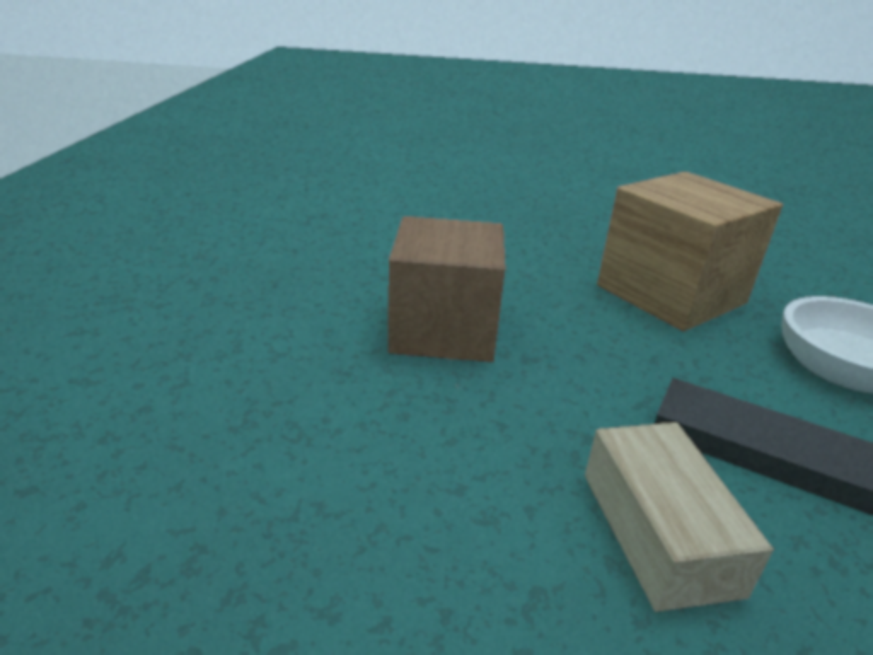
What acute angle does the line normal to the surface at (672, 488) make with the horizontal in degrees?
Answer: 90 degrees
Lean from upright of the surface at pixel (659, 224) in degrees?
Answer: 0 degrees
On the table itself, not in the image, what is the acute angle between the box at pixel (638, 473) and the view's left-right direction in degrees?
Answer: 80 degrees
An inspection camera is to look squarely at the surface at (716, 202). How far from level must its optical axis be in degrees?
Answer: 90 degrees
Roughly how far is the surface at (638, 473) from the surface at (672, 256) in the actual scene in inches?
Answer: 6 inches
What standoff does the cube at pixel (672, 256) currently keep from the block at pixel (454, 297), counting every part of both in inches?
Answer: 3 inches
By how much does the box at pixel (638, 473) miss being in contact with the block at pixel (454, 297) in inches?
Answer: 3 inches
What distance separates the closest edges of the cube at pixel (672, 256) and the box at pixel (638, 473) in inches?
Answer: 4 inches
